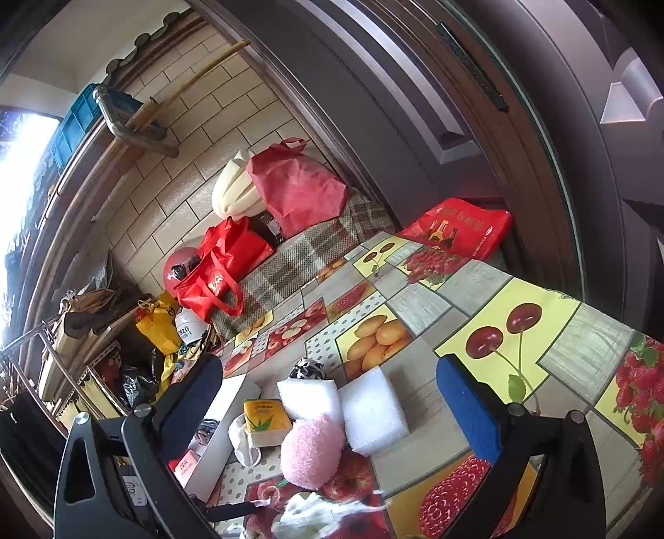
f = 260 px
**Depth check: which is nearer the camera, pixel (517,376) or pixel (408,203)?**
pixel (517,376)

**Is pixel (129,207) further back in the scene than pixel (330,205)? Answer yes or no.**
yes

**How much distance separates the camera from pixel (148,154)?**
97.3cm

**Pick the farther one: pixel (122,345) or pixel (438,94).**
pixel (122,345)

